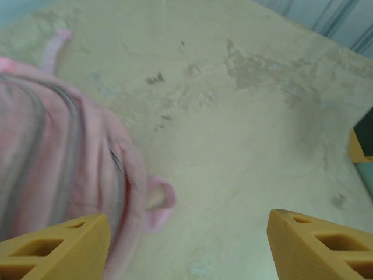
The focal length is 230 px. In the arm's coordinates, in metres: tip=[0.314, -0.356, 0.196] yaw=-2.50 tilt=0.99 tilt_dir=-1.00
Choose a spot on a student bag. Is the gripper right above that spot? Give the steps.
Student bag: at (52, 157)
Going straight down, the gripper lands at: (168, 252)
Error right in the picture: about -0.109 m
Error up in the picture: about 0.069 m
Picture right, in the arm's axes = (cos(yaw), sin(yaw)) = (cos(-2.50), sin(-2.50)) = (-0.801, -0.598)
Picture up, in the arm's axes = (-sin(yaw), cos(yaw)) = (0.598, -0.801)
Move = error right * picture right + error up * picture up = -0.109 * (-0.801, -0.598) + 0.069 * (0.598, -0.801) = (0.129, 0.010) m
New position = tip + move = (0.314, -0.356) + (0.129, 0.010) = (0.443, -0.346) m
Distance to move = sqrt(0.129^2 + 0.010^2) = 0.129 m
Lined up (within 0.02 m)? 0.129 >= 0.02, so no
